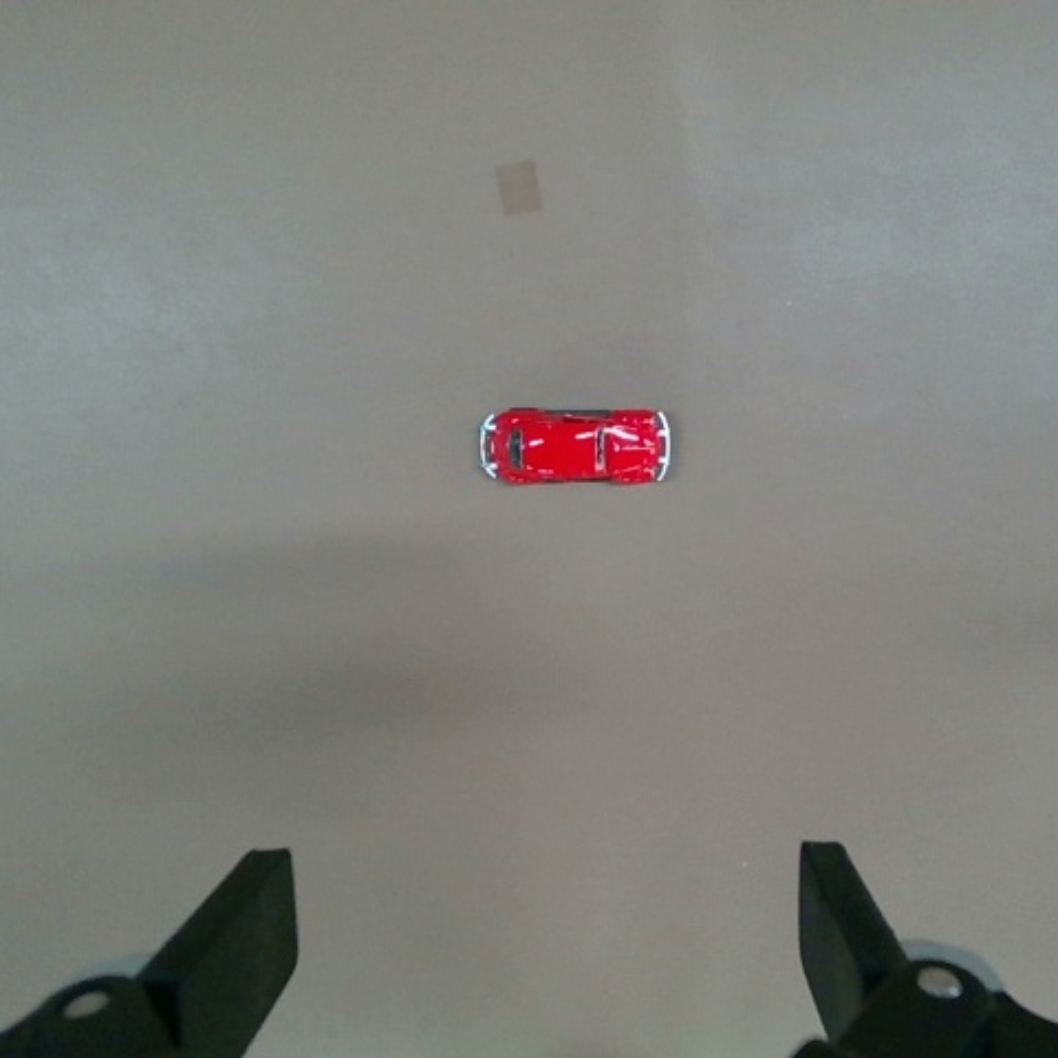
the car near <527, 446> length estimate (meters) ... 0.118
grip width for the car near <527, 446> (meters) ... 0.043
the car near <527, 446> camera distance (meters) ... 0.524
